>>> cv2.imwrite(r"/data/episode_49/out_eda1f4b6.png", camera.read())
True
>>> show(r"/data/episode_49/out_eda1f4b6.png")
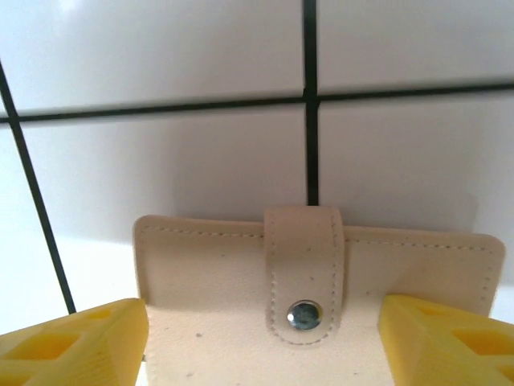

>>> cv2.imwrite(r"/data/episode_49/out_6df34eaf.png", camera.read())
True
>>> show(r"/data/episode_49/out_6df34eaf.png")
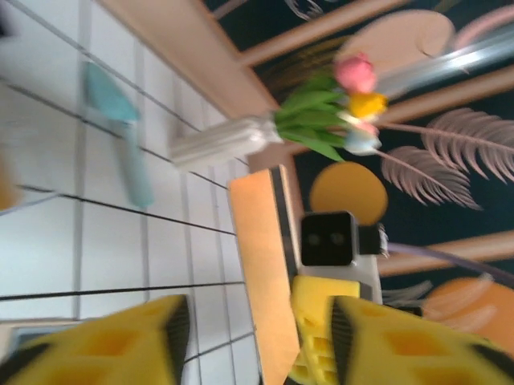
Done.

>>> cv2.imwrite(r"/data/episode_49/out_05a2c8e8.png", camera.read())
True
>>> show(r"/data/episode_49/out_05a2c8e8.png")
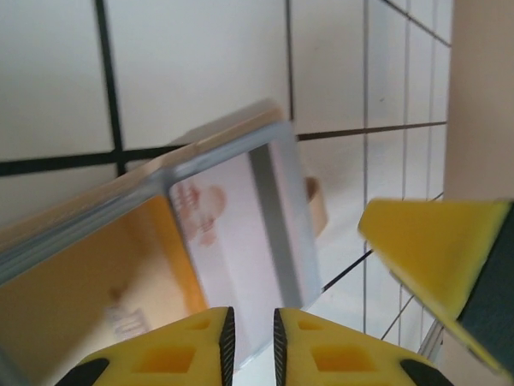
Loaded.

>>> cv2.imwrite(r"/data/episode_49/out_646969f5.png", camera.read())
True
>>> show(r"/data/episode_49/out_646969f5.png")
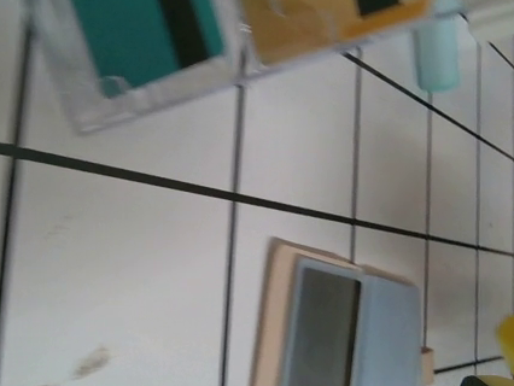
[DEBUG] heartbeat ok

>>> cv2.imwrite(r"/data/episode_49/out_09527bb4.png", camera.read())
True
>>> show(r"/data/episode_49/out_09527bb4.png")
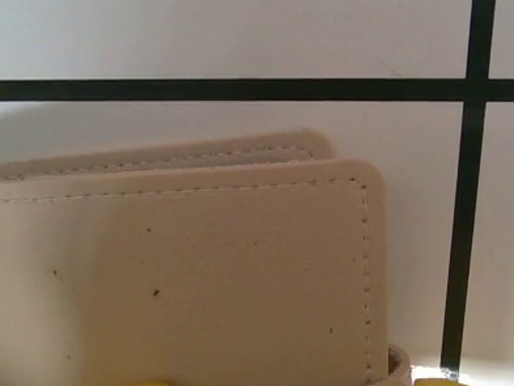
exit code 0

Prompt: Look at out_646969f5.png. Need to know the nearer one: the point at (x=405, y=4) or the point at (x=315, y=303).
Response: the point at (x=405, y=4)

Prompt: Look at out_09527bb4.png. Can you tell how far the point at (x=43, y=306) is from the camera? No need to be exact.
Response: 9cm

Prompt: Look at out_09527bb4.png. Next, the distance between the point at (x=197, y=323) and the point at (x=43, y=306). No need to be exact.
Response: 3cm

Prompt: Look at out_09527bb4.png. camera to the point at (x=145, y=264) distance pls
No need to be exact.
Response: 8cm

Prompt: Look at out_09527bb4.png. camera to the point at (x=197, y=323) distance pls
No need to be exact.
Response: 8cm

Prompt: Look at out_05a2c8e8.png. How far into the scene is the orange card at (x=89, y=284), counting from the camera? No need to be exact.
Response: 9cm

